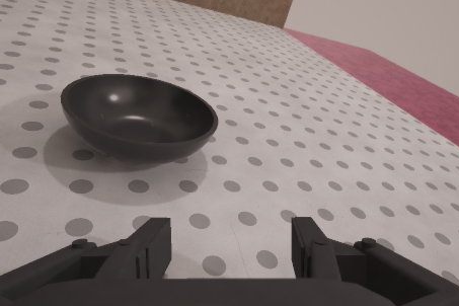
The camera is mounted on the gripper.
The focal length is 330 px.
pre-approach TCP alignment for the spot at x=249, y=50	0.002 m to the right, 0.143 m up
Wrist image vertical direction from the gripper's centerline for the bowl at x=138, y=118	Up
the bowl horizontal side vs hand	Left
sideways move to the spot at x=108, y=154	0.067 m to the left
